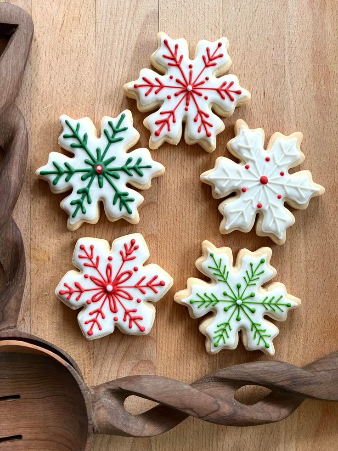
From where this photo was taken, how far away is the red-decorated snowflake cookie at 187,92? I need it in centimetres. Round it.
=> Its depth is about 54 cm.
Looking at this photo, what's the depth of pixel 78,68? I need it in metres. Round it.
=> It's roughly 0.53 m from the lens.
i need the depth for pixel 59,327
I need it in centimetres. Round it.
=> Looks like 54 cm.
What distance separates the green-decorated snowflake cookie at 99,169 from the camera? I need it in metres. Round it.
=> About 0.52 m from the camera.
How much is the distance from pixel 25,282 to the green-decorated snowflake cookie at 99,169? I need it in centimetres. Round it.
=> It comes to 9 cm.
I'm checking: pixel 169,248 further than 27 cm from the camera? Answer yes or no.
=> yes
